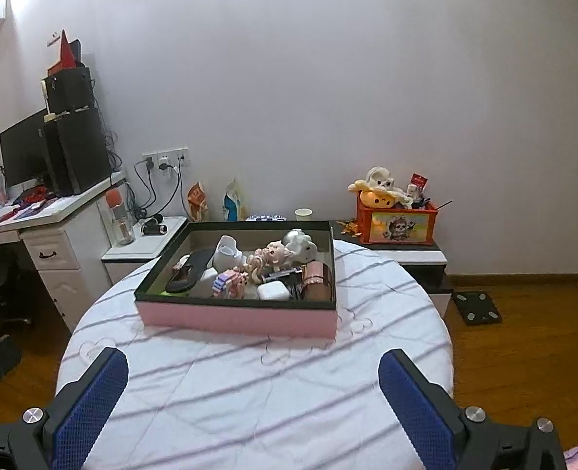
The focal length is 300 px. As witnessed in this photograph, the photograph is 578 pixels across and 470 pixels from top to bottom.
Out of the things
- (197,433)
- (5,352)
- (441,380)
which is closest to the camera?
(5,352)

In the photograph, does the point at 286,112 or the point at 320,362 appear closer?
the point at 320,362

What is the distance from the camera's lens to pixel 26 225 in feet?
2.959

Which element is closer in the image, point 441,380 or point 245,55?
point 441,380

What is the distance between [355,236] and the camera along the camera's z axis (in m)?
1.285

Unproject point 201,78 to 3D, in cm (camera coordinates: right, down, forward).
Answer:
(-36.3, -70.7, 117.3)

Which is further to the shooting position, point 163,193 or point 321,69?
point 163,193

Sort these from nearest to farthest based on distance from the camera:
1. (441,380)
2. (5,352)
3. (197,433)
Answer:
(5,352), (197,433), (441,380)

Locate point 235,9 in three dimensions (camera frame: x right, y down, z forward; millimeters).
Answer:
(-191, -992, 1025)

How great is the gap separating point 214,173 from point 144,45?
741 millimetres

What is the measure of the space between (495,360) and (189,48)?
1.969 metres

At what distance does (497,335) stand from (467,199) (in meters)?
0.703

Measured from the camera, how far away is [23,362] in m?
1.056

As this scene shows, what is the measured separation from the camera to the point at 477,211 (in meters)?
1.370

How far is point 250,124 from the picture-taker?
126.8 centimetres

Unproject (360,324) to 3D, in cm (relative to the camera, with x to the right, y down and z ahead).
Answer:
(10.1, 12.0, 39.4)

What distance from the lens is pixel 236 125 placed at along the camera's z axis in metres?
1.272

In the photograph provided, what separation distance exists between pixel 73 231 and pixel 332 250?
3.450ft

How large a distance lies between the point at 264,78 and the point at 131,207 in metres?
0.923

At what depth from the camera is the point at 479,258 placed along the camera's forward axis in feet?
4.891

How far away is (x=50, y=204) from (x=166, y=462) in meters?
1.280

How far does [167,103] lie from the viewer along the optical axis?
1224 millimetres

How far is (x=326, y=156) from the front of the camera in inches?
51.99
